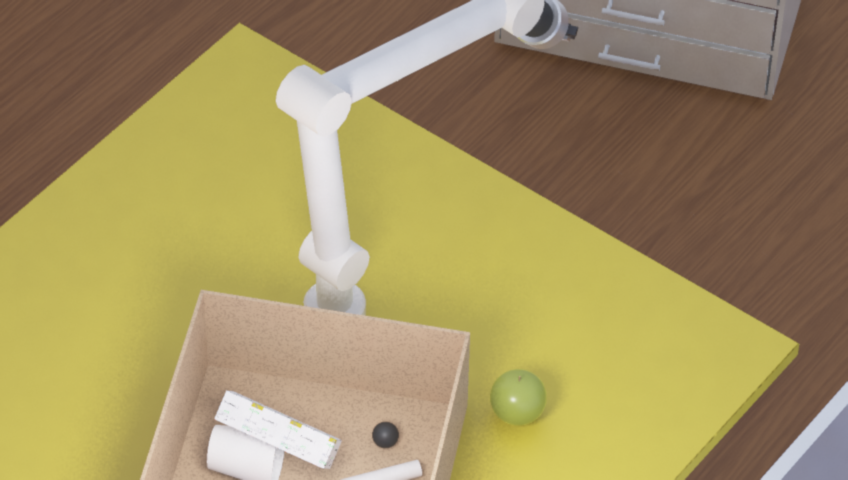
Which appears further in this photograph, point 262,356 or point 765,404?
point 765,404

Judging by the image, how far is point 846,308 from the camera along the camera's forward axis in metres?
5.80

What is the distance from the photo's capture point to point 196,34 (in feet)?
20.50

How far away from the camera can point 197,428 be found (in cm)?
463.2

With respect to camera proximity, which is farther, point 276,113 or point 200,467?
point 276,113

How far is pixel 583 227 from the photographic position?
4907 millimetres

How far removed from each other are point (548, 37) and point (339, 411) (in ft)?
2.12

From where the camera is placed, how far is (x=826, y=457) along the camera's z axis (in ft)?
13.49

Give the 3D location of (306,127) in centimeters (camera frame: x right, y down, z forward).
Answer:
(-16.4, -15.7, 439.8)

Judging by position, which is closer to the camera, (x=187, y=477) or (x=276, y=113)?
(x=187, y=477)

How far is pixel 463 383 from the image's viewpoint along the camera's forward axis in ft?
14.96

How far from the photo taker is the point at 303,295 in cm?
480.8

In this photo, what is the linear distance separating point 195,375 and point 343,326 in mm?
234

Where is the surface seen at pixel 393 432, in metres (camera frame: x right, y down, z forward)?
(-0.045, 0.281, 4.588)

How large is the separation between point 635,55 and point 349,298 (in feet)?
5.17

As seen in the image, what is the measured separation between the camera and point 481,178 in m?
4.97

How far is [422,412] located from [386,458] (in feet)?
0.33
